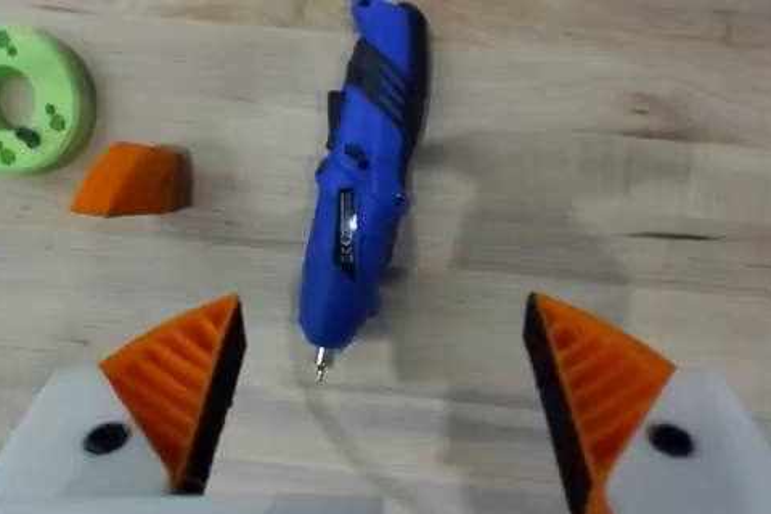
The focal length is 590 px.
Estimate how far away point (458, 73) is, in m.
0.358
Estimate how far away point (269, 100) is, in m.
0.366
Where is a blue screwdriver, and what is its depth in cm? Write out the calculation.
Position in the image: (378, 105)
Opposite edges: (319, 184), (409, 199)
Apparent span = sqrt((409 - 319)**2 + (199 - 184)**2) = 91 px
Real span ~ 5.3 cm
Distance from the camera = focal length * real span / apparent span = 590 * 5.3 / 91 = 34.4 cm
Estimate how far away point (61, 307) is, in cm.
39.0
